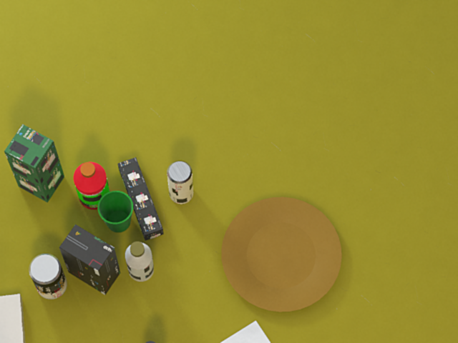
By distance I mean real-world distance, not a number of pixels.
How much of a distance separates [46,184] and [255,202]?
17.92 inches

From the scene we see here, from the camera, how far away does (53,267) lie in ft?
8.94

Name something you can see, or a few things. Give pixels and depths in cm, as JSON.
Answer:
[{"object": "bottle", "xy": [139, 261], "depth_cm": 273.4}]

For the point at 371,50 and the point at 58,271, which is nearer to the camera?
the point at 58,271

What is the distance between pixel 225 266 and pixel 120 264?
228 millimetres

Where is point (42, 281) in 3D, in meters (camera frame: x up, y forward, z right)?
(-0.227, 2.713, -0.382)

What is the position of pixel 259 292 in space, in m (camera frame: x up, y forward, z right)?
(-0.259, 2.822, 0.065)

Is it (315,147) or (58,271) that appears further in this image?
(315,147)

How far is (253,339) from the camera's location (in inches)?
109.89

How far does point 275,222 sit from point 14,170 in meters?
0.57

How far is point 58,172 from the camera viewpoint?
9.408 ft

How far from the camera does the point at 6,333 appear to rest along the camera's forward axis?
108.84 inches

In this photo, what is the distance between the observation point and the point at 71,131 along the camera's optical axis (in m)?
2.97

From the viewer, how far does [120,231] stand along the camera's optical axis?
2867mm

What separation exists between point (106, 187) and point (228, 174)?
28.1 centimetres

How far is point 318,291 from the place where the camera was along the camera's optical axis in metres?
2.82

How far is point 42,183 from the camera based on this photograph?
9.197ft

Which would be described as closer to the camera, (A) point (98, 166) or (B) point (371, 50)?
(A) point (98, 166)
